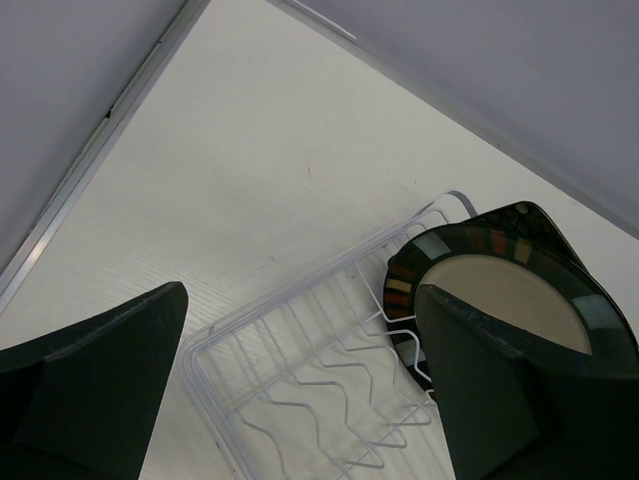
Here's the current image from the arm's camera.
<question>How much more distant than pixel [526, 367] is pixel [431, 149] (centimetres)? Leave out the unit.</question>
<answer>46.0</answer>
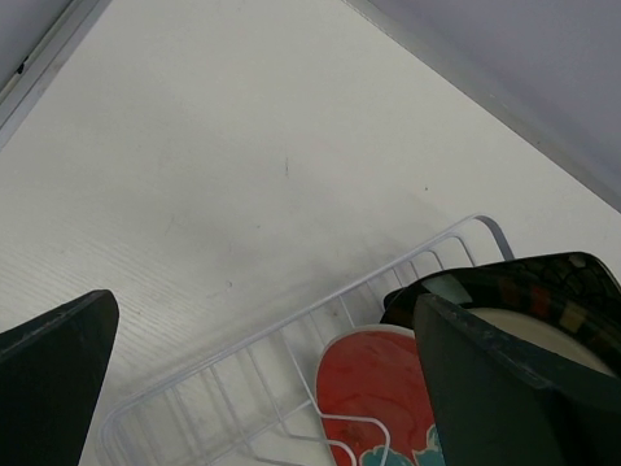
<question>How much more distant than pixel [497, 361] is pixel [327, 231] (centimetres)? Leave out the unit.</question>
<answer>34.9</answer>
